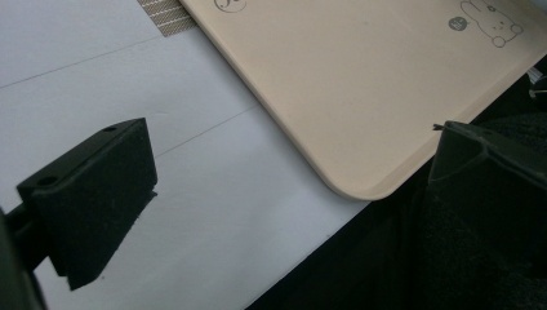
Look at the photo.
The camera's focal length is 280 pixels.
larger camera distance point (x=372, y=23) or point (x=205, y=16) = point (x=372, y=23)
point (x=205, y=16) / point (x=489, y=247) distance (cm) = 25
point (x=396, y=195)-to-point (x=494, y=60) depth gap (cm) = 7
